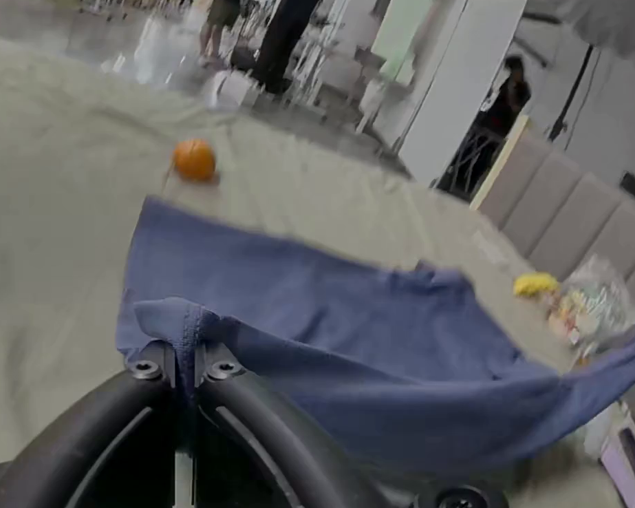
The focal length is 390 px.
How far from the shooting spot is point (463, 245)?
997 mm

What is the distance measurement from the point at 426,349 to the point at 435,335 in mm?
40

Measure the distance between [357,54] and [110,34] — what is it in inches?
106.19

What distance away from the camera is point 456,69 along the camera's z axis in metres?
3.108

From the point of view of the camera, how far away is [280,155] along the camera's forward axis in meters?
0.879

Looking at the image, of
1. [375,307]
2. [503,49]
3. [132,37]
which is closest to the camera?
[375,307]

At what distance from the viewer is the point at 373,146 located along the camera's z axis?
3991 mm

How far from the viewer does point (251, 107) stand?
3.114m

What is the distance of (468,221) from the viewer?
1214 millimetres

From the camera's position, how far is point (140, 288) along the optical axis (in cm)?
35.9

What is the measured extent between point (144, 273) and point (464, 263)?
0.730 meters

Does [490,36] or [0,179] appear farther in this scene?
[490,36]

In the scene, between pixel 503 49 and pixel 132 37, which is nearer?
pixel 503 49

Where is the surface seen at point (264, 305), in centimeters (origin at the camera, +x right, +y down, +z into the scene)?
(-5.7, 5.8, 43.7)

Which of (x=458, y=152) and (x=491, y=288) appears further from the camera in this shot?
(x=458, y=152)

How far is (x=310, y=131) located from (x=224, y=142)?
264.5 centimetres

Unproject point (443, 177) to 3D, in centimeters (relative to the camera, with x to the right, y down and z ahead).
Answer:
(101.3, -54.6, 303.2)

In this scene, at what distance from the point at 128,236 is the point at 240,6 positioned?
4.070 metres

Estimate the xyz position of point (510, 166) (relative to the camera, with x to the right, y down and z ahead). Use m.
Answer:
(0.696, -0.264, 1.298)

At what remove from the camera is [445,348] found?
54.7 centimetres

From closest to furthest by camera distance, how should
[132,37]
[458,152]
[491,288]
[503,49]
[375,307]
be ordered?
[375,307] → [491,288] → [503,49] → [458,152] → [132,37]

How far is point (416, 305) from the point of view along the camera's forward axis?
596 mm

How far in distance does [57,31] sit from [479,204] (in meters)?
3.748
